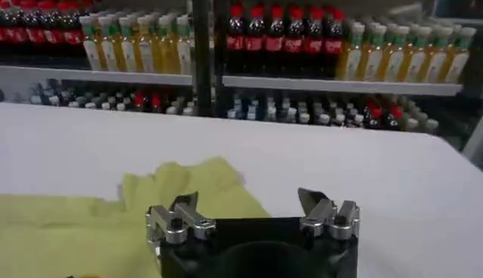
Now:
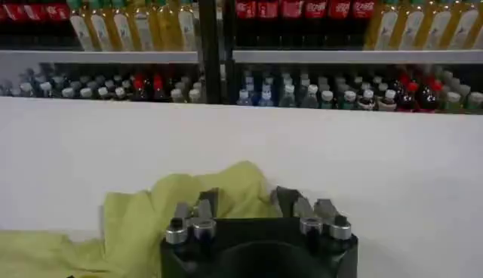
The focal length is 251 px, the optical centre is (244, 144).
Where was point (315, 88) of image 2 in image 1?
[294, 110]
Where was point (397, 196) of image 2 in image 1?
[318, 180]
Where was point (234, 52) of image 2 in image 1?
[223, 77]
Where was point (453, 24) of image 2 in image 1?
[406, 62]
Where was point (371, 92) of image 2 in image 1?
[343, 116]
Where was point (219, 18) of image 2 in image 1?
[211, 47]
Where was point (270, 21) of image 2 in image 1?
[255, 53]
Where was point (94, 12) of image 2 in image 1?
[105, 38]
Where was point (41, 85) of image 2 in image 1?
[50, 98]
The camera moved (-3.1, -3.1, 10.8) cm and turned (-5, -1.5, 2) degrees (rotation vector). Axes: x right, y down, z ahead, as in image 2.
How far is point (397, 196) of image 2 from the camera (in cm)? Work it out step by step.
Same point in image 1: (318, 180)
Lens distortion: small
With the camera's turn undone = (318, 180) rotated by (5, 1.5, -2) degrees = (325, 155)
Parallax in x = 325 - 397 = -72 px
Pixels from centre = 325 - 244 = 81 px
Depth = (focal length · move right - pixels from centre · move ahead) / parallax = (251 · (-3.1) - 81 · 10.8) / (-72) = (-778.1 - 874.8) / (-72) = -1652.9 / (-72) = 23.0 cm
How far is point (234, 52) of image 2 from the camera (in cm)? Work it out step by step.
Same point in image 1: (223, 77)
Lens distortion: small
With the camera's turn undone = (223, 77) rotated by (5, 1.5, -2) degrees = (226, 54)
Parallax in x = 226 - 234 = -8 px, too small to triangulate
Estimated depth ≈ 80.4 cm
